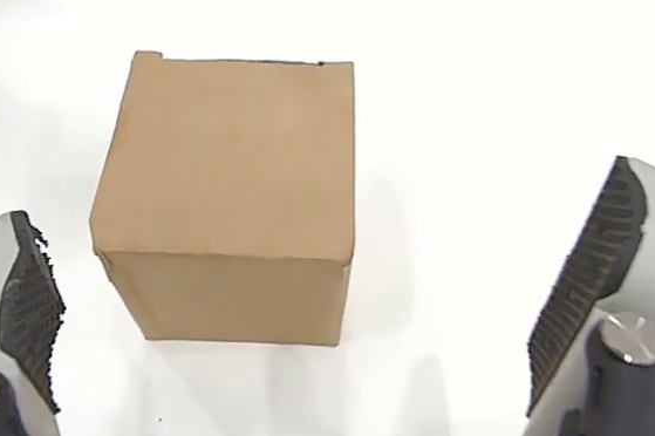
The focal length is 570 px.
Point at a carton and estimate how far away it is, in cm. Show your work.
Position in the image: (231, 193)
Edge pixels: (95, 192), (354, 206)
Size in pixels = √((354 − 95)² + (206 − 192)²) = 259 px
Physical size ≈ 7.9 cm
Distance = focal length × physical size ÷ size in pixels = 570 × 7.9 ÷ 259 = 17.4 cm
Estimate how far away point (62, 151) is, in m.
0.284
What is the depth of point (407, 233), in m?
0.267
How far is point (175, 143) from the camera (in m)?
0.185
